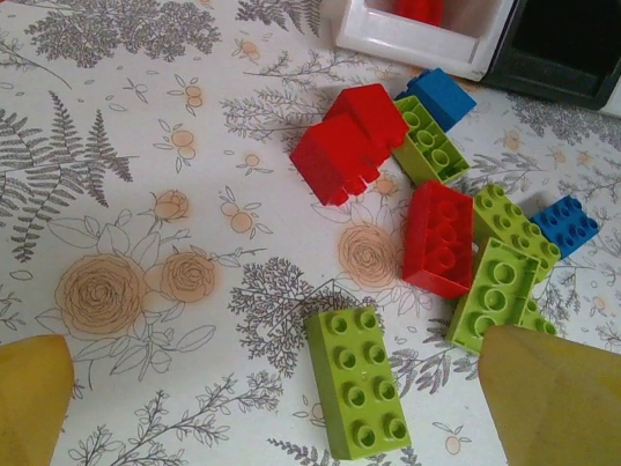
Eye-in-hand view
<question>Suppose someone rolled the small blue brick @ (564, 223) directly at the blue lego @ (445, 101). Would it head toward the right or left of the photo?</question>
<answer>Left.</answer>
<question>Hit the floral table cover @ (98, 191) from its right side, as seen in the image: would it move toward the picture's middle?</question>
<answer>No.</answer>
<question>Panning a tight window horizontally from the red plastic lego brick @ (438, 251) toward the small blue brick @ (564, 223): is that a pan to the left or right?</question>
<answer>Right.</answer>
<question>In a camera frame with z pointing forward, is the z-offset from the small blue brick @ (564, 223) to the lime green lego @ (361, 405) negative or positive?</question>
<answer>Negative.</answer>
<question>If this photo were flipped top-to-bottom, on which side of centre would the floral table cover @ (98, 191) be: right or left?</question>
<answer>Left.</answer>
